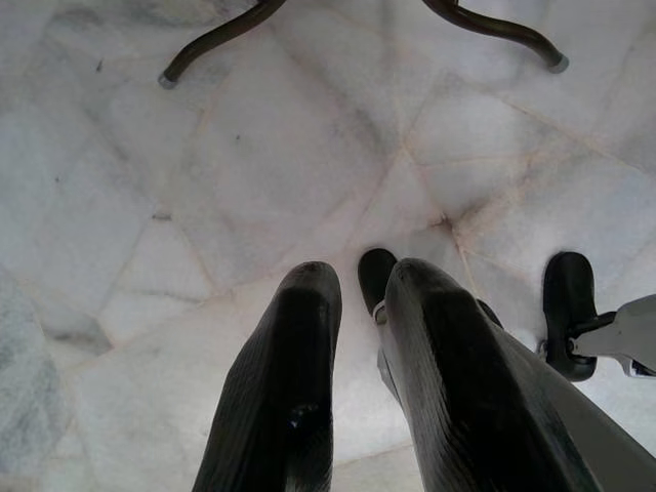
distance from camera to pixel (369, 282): 65.6 cm.
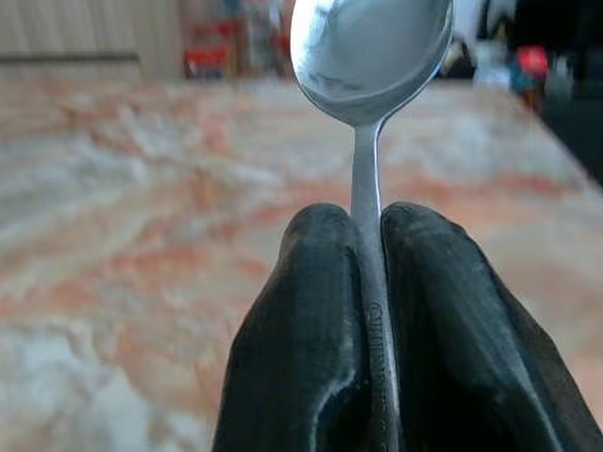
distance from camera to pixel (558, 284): 32.3 cm.
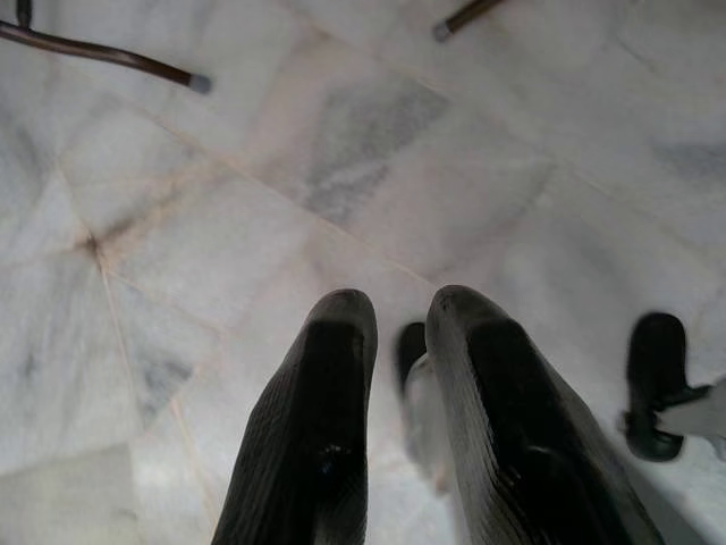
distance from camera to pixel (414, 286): 69.2 cm.
